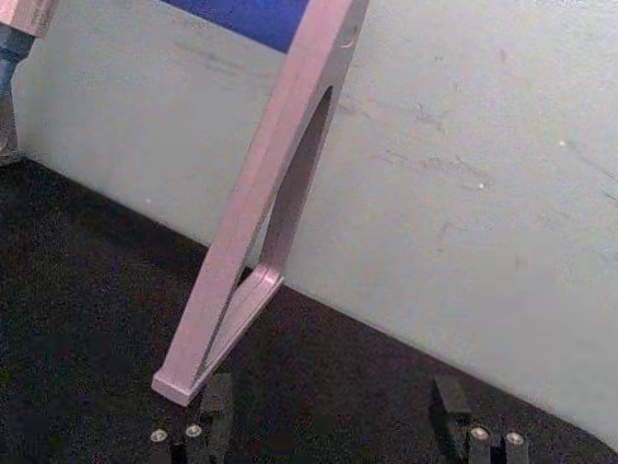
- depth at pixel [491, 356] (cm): 43.0
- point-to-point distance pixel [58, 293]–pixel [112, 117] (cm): 18.6
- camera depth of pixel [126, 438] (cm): 26.9
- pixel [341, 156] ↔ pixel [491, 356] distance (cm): 21.6
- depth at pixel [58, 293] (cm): 34.4
